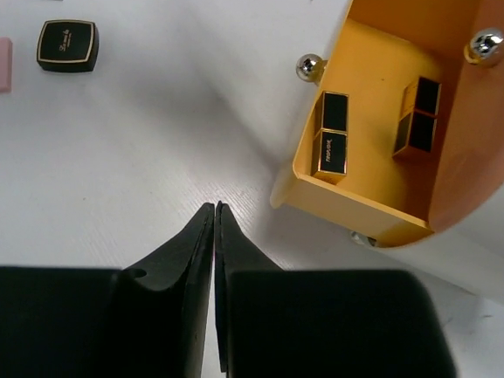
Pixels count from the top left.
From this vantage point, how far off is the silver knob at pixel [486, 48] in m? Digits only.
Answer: 0.199
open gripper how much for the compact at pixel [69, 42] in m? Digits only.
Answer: 0.070
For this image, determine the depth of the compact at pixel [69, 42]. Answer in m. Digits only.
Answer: 0.413
